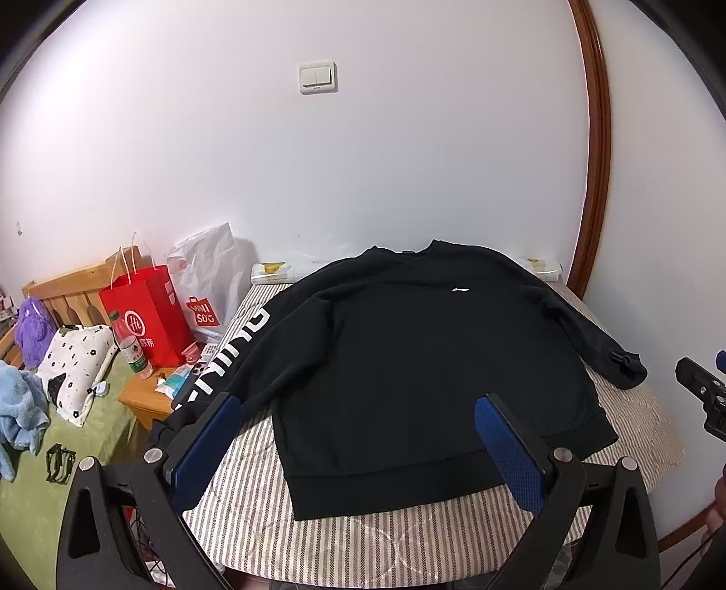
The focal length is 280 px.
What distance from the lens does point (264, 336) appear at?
0.467 m

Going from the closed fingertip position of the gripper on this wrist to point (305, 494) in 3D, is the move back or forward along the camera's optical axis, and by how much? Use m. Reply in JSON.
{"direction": "forward", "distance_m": 0.138}

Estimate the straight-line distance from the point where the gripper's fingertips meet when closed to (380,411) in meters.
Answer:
0.263

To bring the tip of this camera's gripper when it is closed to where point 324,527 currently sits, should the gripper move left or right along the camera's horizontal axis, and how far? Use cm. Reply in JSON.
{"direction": "left", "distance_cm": 4.0}

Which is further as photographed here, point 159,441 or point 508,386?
point 508,386

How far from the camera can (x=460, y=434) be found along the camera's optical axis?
1.081 feet

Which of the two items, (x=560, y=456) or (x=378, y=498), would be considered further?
(x=378, y=498)

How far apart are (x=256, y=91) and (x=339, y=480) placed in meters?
0.828

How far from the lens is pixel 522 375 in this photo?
403mm

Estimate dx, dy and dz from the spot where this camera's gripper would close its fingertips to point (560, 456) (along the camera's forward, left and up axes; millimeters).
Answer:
(-70, -62, -9)

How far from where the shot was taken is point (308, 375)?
1.405 feet

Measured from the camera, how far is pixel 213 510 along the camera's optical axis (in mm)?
235

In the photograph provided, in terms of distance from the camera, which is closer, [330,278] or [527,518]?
[527,518]

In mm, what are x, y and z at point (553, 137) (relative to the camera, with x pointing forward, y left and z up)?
(528, -549, 504)

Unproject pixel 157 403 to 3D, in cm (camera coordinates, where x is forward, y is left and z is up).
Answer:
(55.0, 53.1, -23.4)

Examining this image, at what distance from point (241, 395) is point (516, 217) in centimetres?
79.5

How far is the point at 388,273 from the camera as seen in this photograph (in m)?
0.661

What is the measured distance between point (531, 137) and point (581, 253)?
0.402m

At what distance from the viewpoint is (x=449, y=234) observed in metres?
0.706

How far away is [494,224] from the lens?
0.685m

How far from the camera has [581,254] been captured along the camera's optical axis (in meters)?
0.674

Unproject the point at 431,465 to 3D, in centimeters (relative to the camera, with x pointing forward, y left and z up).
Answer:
(29.6, -8.6, -18.7)

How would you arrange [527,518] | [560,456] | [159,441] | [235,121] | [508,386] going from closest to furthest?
[560,456], [527,518], [159,441], [508,386], [235,121]

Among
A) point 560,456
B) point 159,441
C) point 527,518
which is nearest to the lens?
point 560,456

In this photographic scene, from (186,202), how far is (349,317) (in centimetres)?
59.5

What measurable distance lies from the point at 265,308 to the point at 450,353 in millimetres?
381

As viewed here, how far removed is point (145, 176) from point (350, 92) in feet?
2.141
